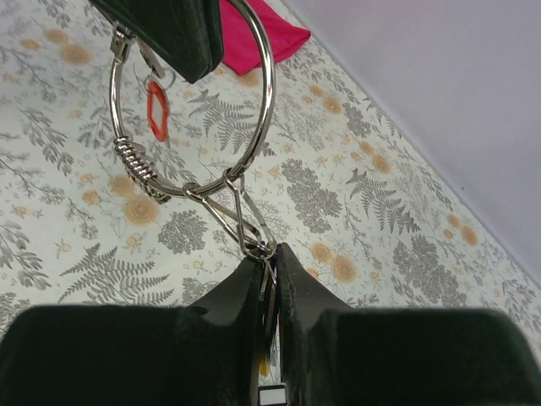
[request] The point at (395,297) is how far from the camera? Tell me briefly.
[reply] About 49.1 centimeters.
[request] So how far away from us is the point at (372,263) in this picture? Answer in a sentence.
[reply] It's about 50.3 centimeters away.
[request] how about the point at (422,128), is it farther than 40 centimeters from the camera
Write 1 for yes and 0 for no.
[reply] 1
